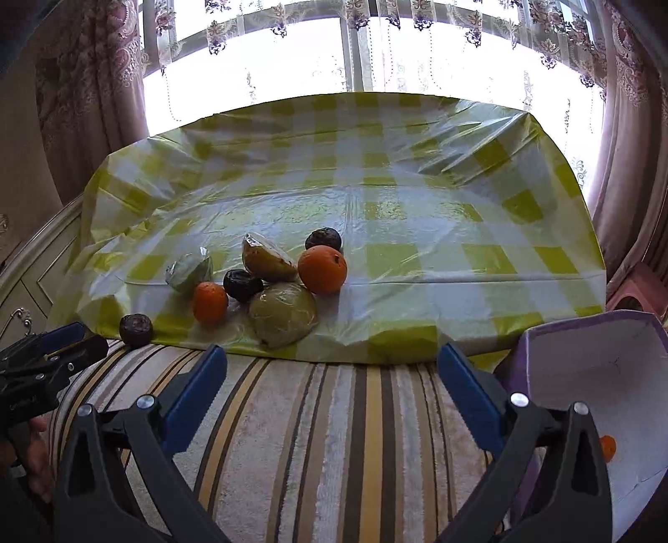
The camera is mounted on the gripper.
Could a parallel gripper set to 120 mm close around the plastic-wrapped green fruit at (284, 312)?

yep

How broad is the small orange at (321, 266)? Answer in millimetres.

42

